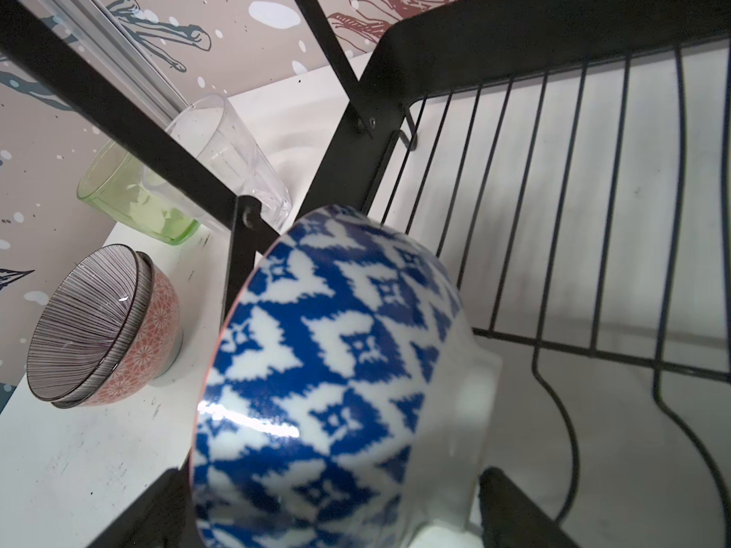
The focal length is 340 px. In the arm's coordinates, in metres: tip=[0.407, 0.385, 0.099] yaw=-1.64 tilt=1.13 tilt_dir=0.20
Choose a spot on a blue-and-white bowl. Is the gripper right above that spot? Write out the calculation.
Blue-and-white bowl: pixel (345, 406)
Going straight down, the gripper lands at: (328, 484)
Offset right in the image ≈ 0.019 m
Offset up in the image ≈ 0.010 m
Image right, in the arm's axes = (cos(yaw), sin(yaw)) = (cos(-1.64), sin(-1.64)) = (-0.069, -0.998)
Image up, in the arm's axes = (-sin(yaw), cos(yaw)) = (0.998, -0.069)
Move = offset right · image right + offset up · image up = 0.019 · (-0.069, -0.998) + 0.010 · (0.998, -0.069) = (0.009, -0.020) m
New position = tip + move = (0.407, 0.385) + (0.009, -0.020) = (0.416, 0.365) m
Length of the move = √(0.009² + (-0.020)²) = 0.022 m
Lined up (within 0.02 m)? 0.022 ≥ 0.02, so no
